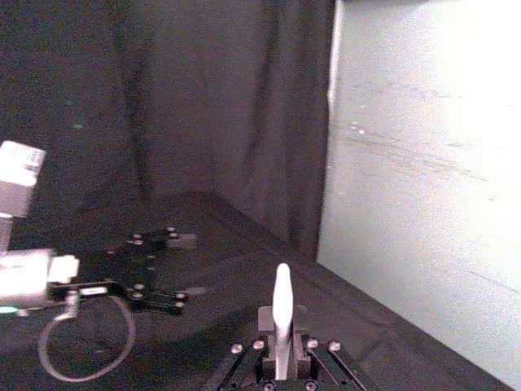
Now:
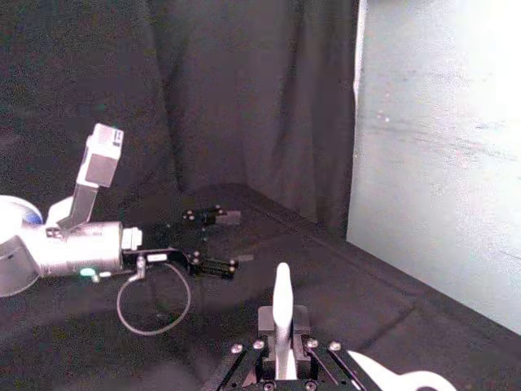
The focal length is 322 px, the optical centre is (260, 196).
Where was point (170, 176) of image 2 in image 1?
[132, 184]
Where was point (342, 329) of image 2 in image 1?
hidden
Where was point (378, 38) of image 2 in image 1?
[354, 47]
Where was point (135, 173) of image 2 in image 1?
[93, 181]
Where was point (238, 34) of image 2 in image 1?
[208, 36]
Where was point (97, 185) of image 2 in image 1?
[9, 215]
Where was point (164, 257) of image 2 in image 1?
[102, 289]
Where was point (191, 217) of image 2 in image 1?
[138, 242]
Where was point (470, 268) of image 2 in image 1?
[439, 286]
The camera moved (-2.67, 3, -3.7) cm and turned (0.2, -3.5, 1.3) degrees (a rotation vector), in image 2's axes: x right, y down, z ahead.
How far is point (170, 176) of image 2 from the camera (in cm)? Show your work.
Match in image 1: (132, 184)
Lens distortion: small
Corrected for the turn = (132, 184) rotated by (-0.2, 3.5, -1.3) degrees = (154, 188)
Shift in x = 154 - 170 = -16 px
Pixels from centre = 154 - 260 = -106 px
Depth = (focal length × move right - pixels from centre × move ahead) / shift = (322 × (-2.67) - (-106) × (-3.7)) / (-16) = (-859.74 - 392.2) / (-16) = -1251.94 / (-16) = 78.2 cm
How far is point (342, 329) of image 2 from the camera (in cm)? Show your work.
Match in image 1: hidden, so can't triangulate
Depth by eye ≈ 40.9 cm
